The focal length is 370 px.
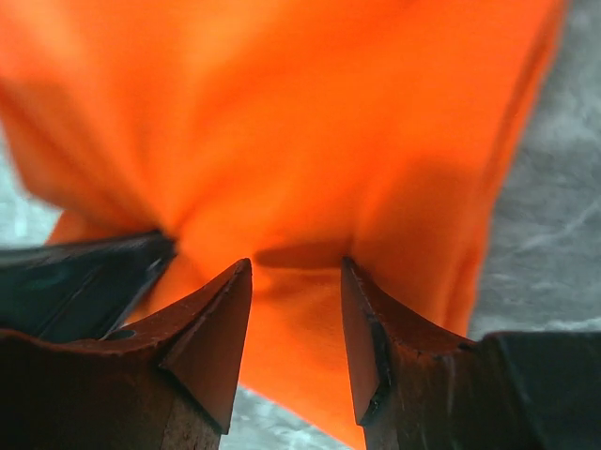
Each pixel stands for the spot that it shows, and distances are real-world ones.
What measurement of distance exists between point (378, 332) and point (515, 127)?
0.07 meters

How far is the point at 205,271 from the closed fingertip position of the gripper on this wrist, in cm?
5.1

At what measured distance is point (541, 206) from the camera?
0.11 metres

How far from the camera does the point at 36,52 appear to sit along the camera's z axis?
0.16m

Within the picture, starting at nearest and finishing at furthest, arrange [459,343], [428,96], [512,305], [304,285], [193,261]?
[459,343]
[428,96]
[512,305]
[304,285]
[193,261]

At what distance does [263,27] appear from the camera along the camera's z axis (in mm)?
115

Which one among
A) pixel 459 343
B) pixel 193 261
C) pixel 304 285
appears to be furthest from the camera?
pixel 193 261

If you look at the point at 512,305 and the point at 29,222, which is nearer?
the point at 512,305

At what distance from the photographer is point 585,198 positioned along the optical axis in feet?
0.35

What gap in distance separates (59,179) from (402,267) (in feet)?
0.56

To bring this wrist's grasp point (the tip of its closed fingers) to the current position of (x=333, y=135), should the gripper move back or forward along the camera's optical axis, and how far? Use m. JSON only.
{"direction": "back", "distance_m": 0.025}

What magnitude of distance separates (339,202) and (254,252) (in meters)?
0.04

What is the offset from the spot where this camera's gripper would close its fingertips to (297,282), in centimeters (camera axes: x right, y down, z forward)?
(0.1, 0.6, 0.3)

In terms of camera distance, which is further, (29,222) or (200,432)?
(29,222)

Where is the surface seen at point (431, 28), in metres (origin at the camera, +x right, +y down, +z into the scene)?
(0.034, -0.054, 0.101)

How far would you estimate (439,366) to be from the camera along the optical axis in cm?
4.4

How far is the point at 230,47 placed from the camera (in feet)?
0.40

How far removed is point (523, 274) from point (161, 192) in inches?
5.85

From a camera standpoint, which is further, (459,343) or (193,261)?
(193,261)

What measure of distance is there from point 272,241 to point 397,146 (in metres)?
0.06

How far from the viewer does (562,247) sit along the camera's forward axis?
116 millimetres

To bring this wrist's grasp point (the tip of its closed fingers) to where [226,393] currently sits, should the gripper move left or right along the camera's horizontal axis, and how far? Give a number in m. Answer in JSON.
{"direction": "left", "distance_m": 0.018}

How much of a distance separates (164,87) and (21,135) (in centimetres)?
9.0

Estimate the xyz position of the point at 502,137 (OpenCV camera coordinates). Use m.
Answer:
(0.057, -0.025, 0.107)

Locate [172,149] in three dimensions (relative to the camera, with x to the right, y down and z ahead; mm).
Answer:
(-56, -30, 152)

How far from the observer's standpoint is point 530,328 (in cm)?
13.2

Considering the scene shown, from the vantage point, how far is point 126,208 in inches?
7.14
